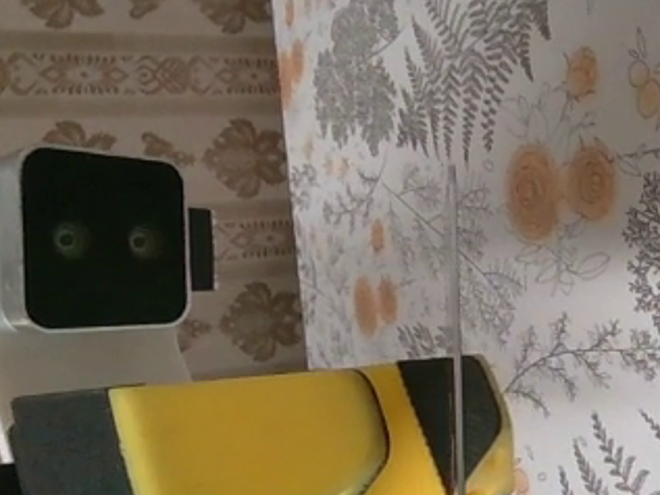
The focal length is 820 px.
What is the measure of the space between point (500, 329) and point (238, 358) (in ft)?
1.262

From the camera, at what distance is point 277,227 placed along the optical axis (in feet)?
2.379

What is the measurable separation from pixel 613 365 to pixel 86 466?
20.5 cm

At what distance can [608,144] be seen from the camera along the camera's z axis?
10.85 inches

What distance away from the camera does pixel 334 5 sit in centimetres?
53.4

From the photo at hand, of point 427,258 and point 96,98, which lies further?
point 96,98

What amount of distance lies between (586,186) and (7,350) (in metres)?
0.197

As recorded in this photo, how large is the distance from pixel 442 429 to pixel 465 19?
26.2 centimetres

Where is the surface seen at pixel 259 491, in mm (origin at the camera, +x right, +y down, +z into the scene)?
(-10, 36, 121)

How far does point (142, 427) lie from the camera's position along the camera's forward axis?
0.126m

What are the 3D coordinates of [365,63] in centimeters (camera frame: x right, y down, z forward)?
(2.2, -10.9, 49.1)

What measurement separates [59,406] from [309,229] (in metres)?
0.488

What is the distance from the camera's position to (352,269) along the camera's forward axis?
0.543 metres

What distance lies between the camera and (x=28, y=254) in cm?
19.1

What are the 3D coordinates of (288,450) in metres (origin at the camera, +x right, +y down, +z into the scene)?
(-0.006, 0.030, 0.123)

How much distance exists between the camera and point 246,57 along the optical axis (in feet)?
2.381

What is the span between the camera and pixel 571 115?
29.6cm

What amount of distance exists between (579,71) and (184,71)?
1.563 ft

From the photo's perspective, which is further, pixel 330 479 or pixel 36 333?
pixel 36 333

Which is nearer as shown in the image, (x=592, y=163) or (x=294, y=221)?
(x=592, y=163)

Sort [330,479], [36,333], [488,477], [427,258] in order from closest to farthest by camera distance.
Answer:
[330,479] < [488,477] < [36,333] < [427,258]

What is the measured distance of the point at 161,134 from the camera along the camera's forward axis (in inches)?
27.58

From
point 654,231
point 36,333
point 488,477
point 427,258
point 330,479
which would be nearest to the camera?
point 330,479
